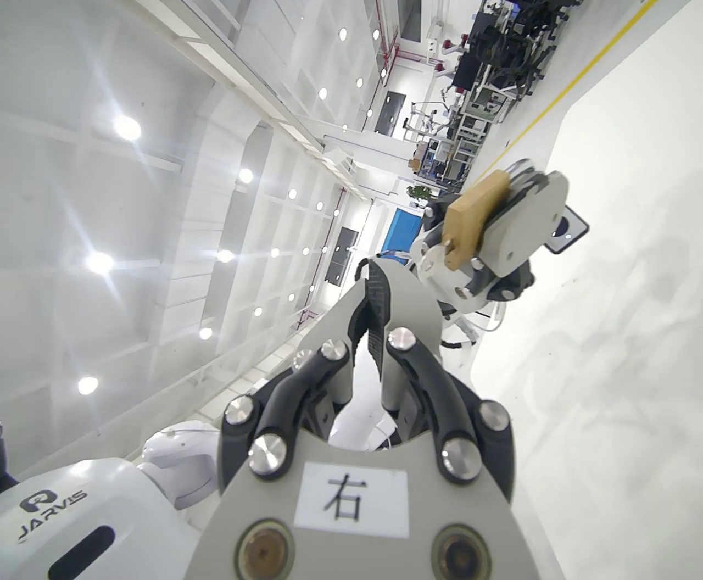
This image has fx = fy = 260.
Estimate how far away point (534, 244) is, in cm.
13.8
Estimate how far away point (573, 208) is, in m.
0.385
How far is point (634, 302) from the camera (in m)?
0.232
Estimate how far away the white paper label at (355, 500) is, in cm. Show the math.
True size ≈ 2.3 cm
Opposite edges: (299, 495), (408, 505)
Size in the image = √((408 − 299)² + (505 − 495)²) = 109 px
Distance from the camera = focal length × true size ÷ size in the image = 260 × 2.3 ÷ 109 = 5.5 cm
